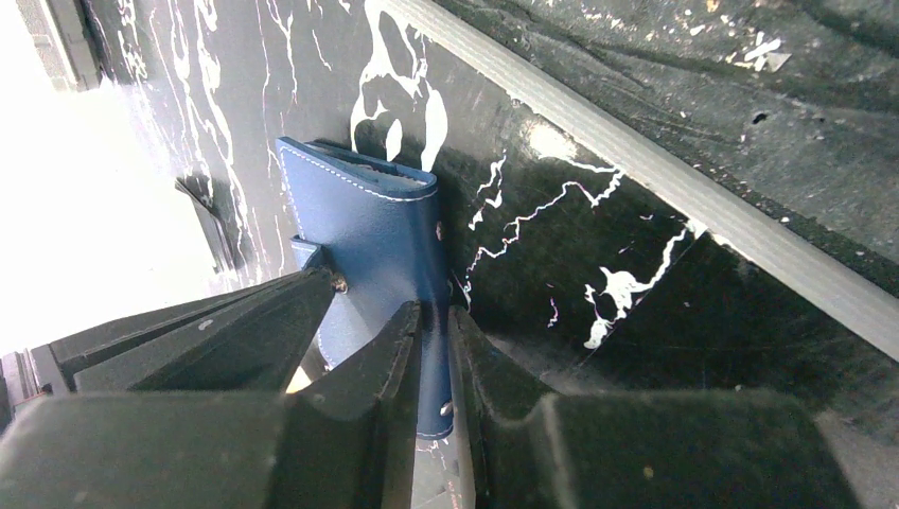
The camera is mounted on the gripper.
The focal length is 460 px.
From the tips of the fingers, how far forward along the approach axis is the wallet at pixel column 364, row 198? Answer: approximately 1.8 centimeters
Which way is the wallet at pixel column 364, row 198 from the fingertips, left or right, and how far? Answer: 2.0 centimeters left
